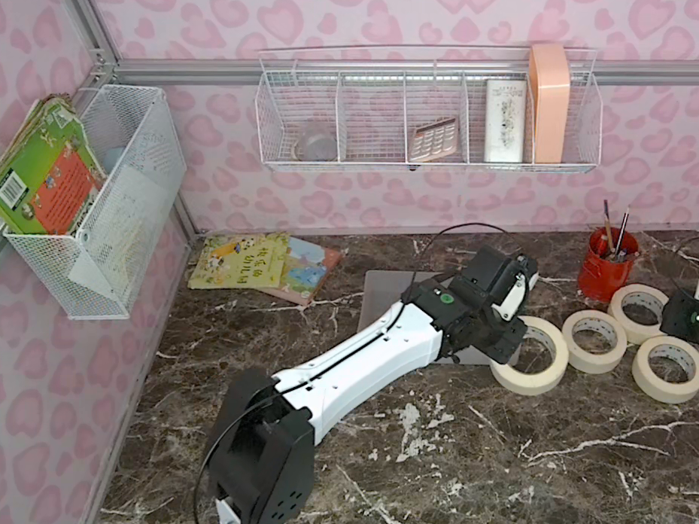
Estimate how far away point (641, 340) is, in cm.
101.0
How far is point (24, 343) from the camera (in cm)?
78.8
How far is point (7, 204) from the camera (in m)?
0.670
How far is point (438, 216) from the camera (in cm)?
125.4
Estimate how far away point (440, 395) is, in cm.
98.2
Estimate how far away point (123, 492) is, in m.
0.881
